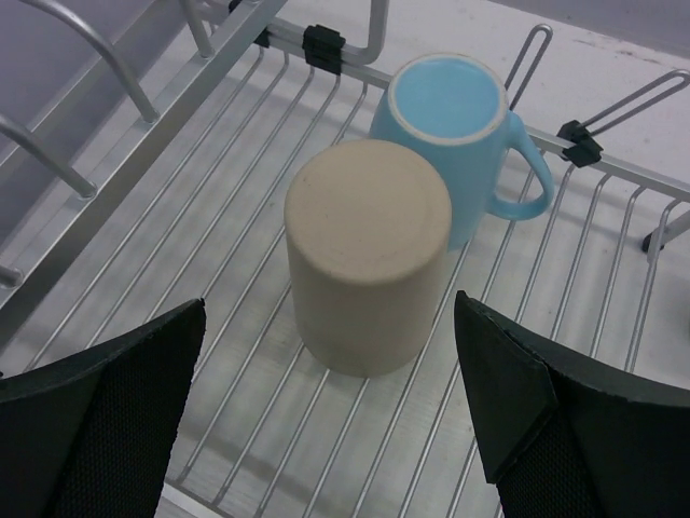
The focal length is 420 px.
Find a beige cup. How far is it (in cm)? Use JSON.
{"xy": [368, 205], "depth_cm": 15.1}
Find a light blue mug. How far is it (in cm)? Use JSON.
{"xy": [442, 108], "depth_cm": 19.7}
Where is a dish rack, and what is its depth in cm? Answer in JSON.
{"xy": [130, 237], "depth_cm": 33.4}
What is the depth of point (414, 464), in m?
0.274
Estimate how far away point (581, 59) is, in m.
0.406
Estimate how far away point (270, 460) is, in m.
0.273
